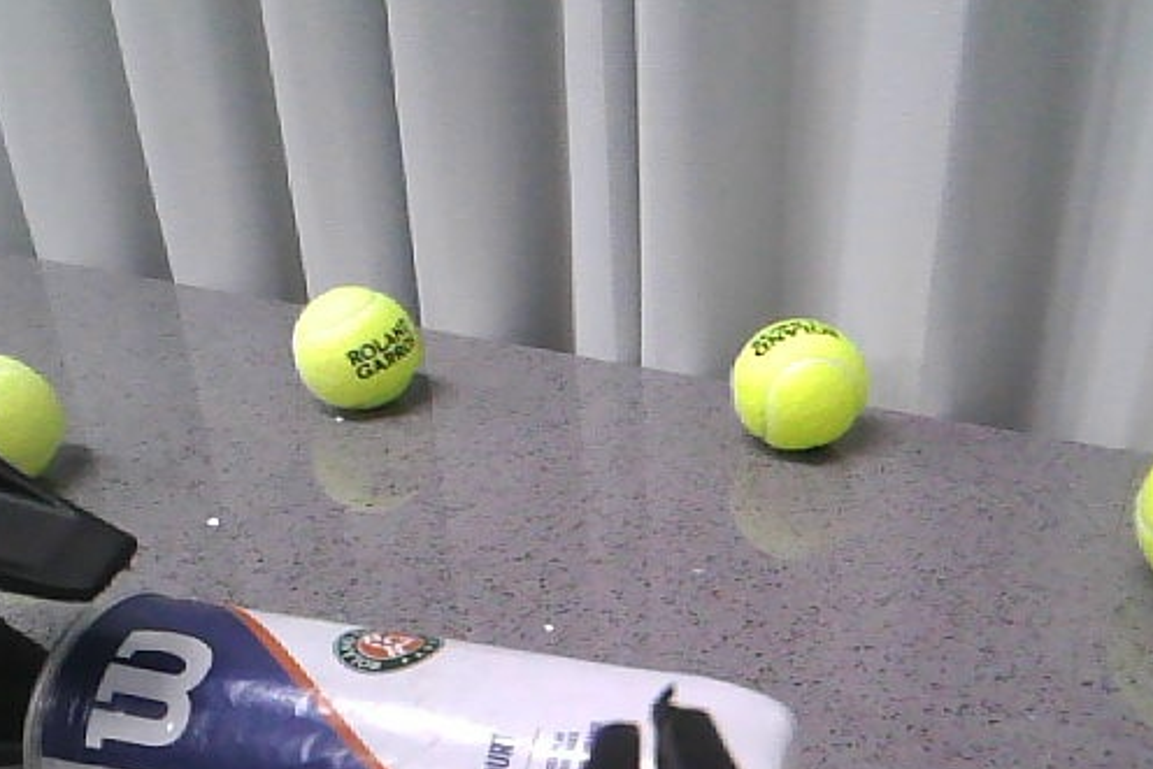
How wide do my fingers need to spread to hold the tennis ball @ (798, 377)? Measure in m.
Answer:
0.066 m
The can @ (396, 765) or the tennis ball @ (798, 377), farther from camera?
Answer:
the tennis ball
